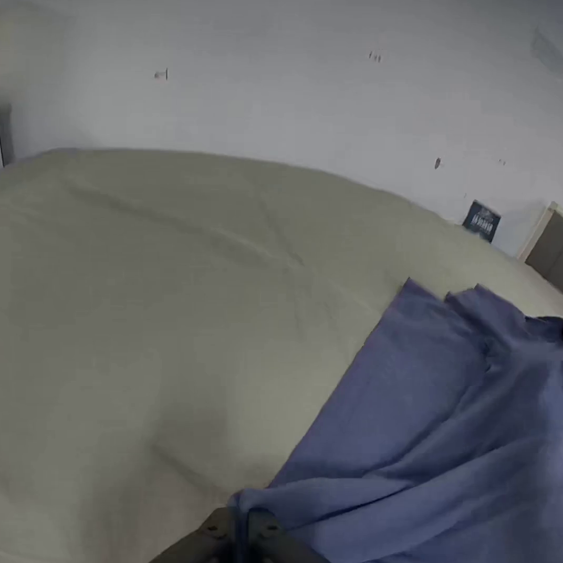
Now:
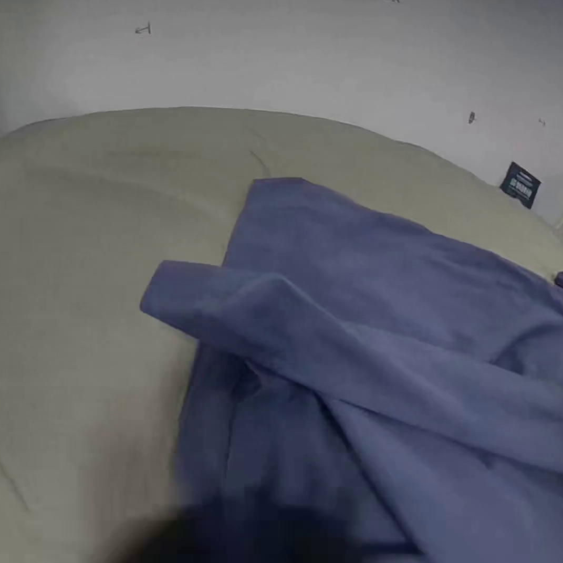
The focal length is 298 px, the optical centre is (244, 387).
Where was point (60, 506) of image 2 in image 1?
[148, 396]
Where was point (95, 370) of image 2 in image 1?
[168, 329]
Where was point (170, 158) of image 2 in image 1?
[192, 204]
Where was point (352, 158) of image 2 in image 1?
[327, 208]
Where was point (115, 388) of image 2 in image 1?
[182, 339]
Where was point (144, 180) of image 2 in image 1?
[176, 220]
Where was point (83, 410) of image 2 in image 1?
[162, 348]
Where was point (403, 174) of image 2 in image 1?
[367, 221]
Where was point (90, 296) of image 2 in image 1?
[157, 291]
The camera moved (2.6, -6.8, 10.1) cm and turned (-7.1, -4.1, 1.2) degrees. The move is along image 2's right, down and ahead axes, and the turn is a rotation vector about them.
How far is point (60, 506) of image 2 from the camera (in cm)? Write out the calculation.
Match in image 1: (148, 396)
Lens distortion: too large to triangulate
Depth ≈ 10.4 cm
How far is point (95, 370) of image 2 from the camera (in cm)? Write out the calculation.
Match in image 1: (168, 329)
Lens distortion: too large to triangulate
Depth ≈ 13.5 cm
